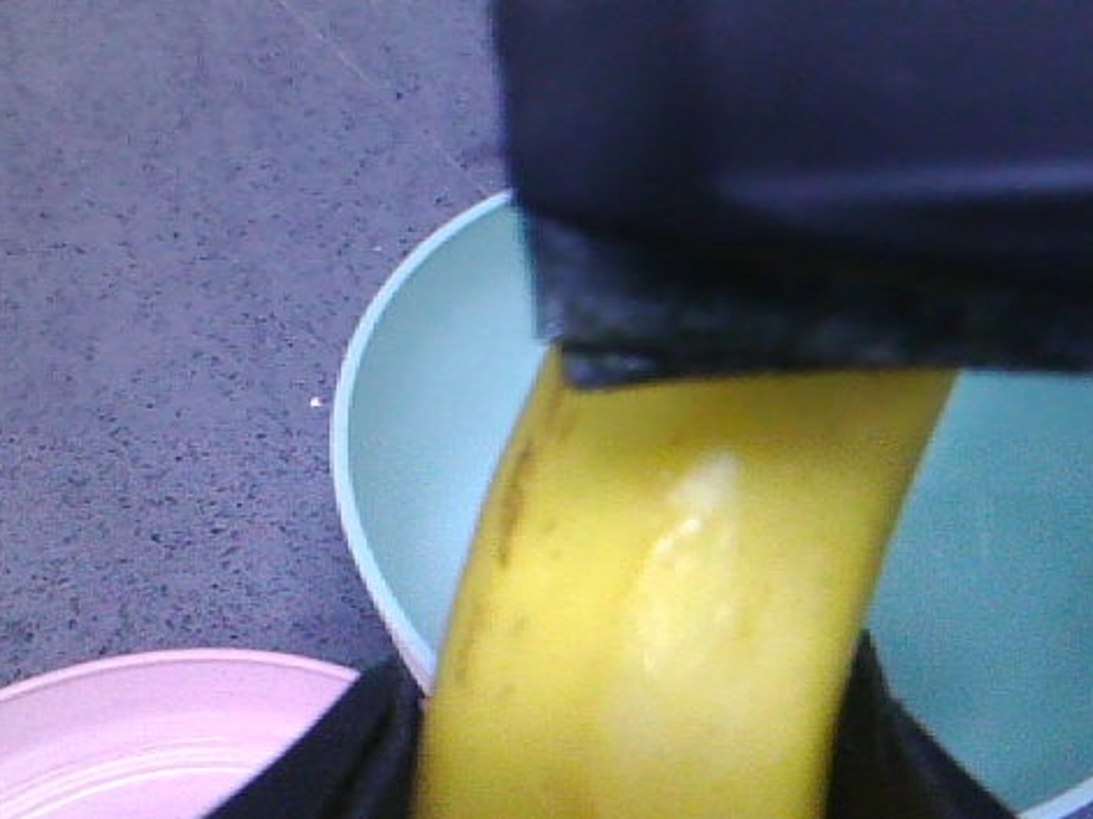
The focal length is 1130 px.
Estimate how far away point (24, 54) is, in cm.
46.1
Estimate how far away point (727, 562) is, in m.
0.10
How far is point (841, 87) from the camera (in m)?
0.07
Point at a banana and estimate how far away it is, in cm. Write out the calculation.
Location: (676, 555)
Edge pixels: (434, 689), (824, 773)
Size in pixels = √((824 − 434)² + (773 − 689)²) = 399 px
Physical size ≈ 3.7 cm
Depth = focal length × physical size ÷ size in pixels = 1130 × 3.7 ÷ 399 = 10.5 cm
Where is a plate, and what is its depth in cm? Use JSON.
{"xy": [1047, 609], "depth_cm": 28.7}
